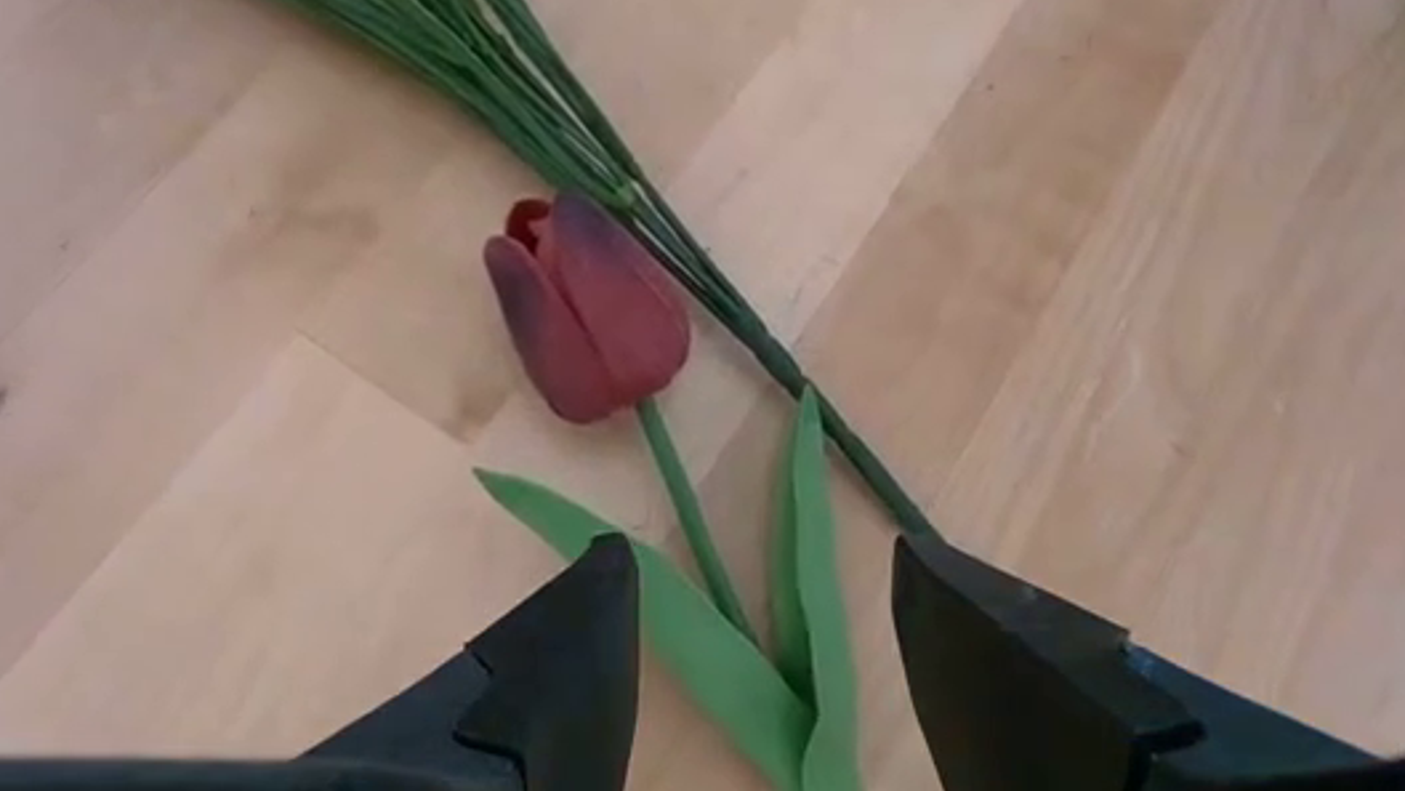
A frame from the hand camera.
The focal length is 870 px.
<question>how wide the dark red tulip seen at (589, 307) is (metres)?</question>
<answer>0.032 metres.</answer>
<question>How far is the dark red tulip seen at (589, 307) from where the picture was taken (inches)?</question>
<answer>6.5 inches.</answer>
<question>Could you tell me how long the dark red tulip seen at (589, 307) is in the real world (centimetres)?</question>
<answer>4.9 centimetres.</answer>
